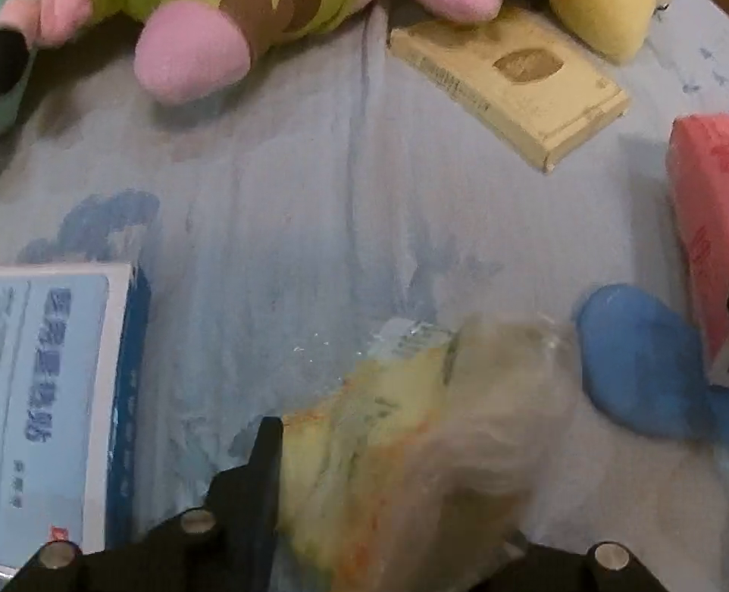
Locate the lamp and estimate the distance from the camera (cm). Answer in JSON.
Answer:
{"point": null, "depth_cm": null}
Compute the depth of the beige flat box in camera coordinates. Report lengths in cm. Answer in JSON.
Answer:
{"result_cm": 20.1}
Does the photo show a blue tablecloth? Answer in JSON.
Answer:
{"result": true}
